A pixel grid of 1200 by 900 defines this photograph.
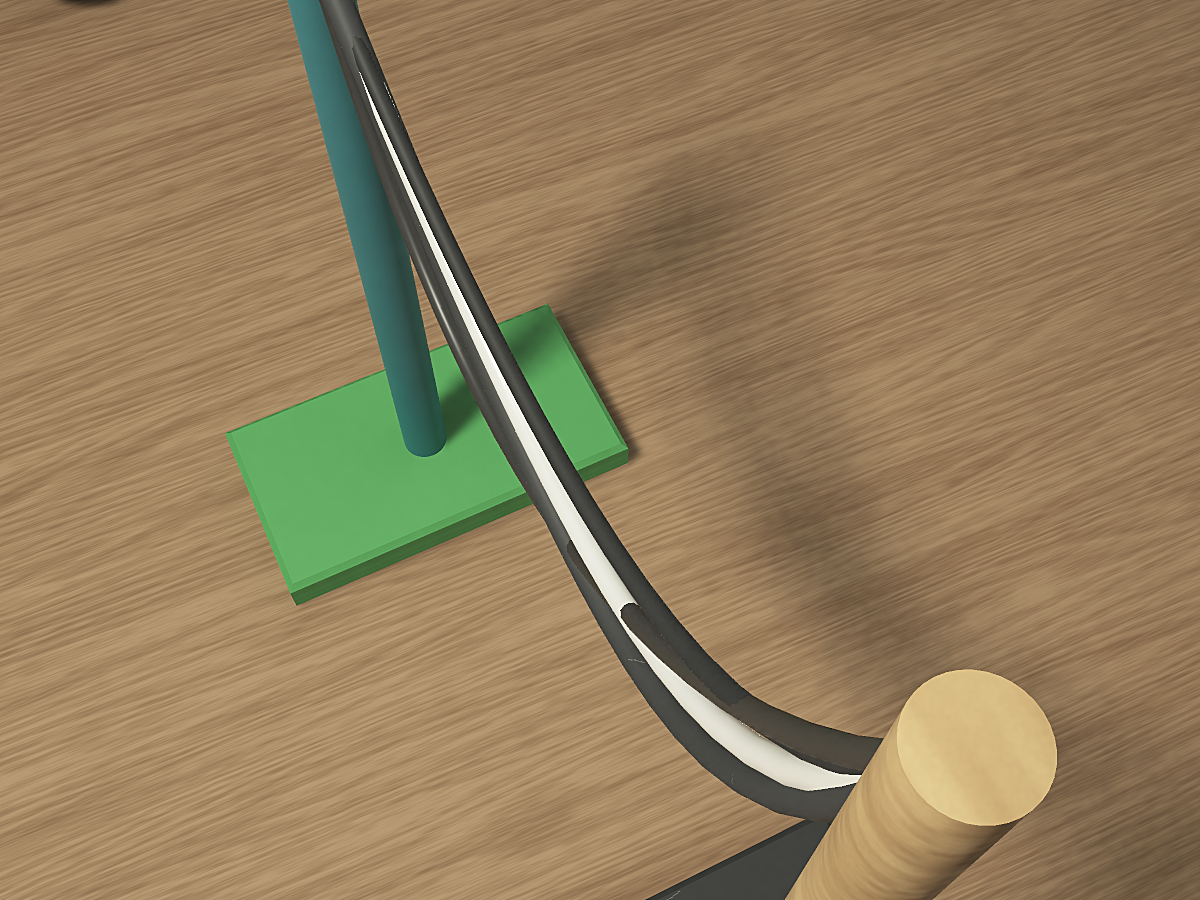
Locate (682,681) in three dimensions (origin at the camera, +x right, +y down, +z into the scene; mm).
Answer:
(14, 39, 240)

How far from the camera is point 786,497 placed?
0.502m

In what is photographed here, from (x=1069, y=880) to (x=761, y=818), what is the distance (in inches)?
3.80

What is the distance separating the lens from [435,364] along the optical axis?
0.510 meters

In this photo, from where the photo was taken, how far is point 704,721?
228 millimetres

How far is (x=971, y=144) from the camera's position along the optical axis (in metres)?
0.576

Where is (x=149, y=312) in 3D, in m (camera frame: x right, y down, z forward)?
(-0.171, -0.052, 0.539)

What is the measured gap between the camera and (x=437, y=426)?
0.480 m

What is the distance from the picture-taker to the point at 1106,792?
45.4cm

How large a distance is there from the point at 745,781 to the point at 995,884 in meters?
0.262

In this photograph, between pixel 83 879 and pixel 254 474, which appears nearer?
pixel 83 879

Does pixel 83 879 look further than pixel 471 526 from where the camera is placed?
No

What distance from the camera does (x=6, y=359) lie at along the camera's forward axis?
0.529 metres

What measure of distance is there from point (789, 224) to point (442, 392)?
0.156 meters

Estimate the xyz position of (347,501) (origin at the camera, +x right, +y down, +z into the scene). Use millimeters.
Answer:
(-86, 18, 485)

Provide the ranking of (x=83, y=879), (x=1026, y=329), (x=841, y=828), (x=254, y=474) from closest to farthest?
(x=841, y=828) → (x=83, y=879) → (x=254, y=474) → (x=1026, y=329)

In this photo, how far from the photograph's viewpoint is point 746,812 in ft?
1.479

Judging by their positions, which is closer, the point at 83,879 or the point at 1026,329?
the point at 83,879

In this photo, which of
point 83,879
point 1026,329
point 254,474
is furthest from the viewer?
point 1026,329

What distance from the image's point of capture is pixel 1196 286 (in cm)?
54.3

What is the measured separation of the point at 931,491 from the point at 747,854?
149 mm

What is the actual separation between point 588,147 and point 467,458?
15.6 centimetres

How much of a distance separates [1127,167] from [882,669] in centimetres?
24.1
